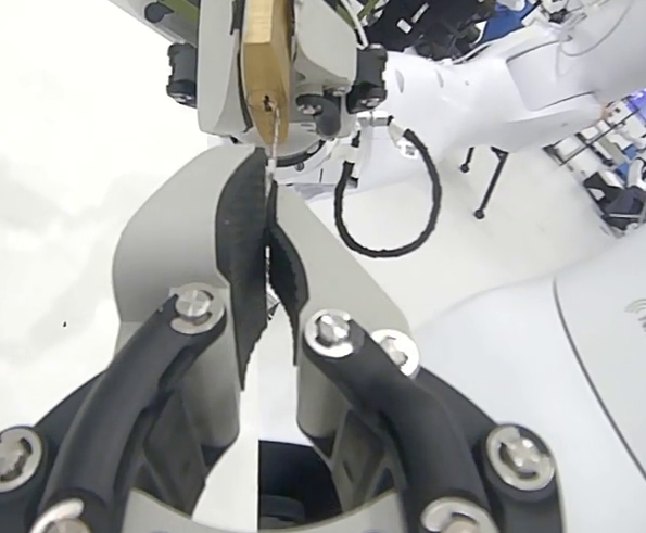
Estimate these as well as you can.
Q: Looking at this photo, what's the depth of the lock at (265, 41), in cm?
A: 11.9 centimetres
Q: Point (522, 96) is further than point (199, 448) by how much, in cm?
A: 31.0 centimetres
Q: what's the real distance point (226, 101) to the lock at (265, 41)
Answer in cm.
A: 3.6 centimetres
